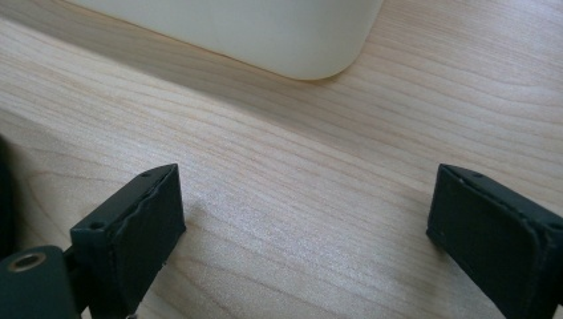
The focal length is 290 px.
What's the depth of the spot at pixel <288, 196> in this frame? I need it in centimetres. 10.4 cm
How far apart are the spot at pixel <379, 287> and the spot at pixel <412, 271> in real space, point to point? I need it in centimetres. 1.2 cm
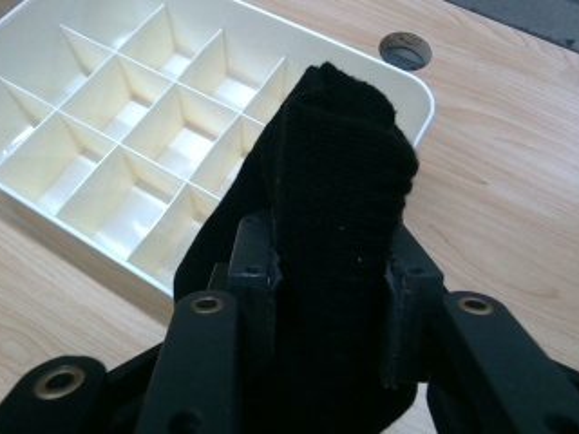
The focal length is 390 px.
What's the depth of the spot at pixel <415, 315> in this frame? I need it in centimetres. 7.7 cm
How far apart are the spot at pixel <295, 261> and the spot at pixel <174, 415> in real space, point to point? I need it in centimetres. 4.0 cm
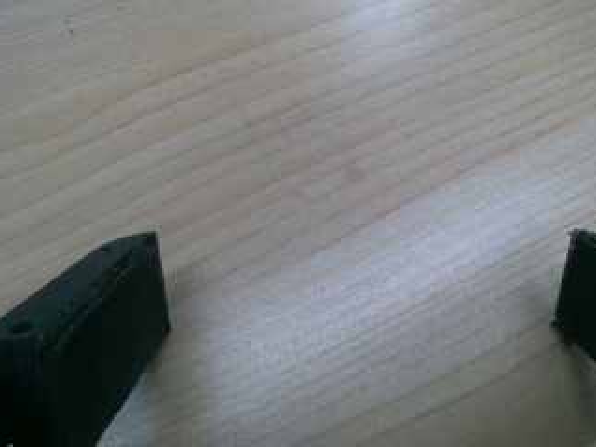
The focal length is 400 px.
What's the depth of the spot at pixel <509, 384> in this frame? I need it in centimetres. 8.9 cm
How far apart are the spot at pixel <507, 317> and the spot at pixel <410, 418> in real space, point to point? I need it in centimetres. 3.4 cm
